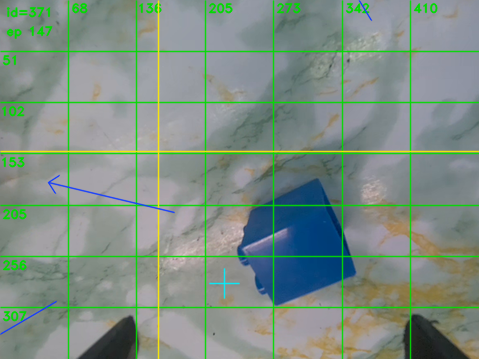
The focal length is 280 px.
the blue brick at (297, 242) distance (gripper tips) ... 3 centimetres
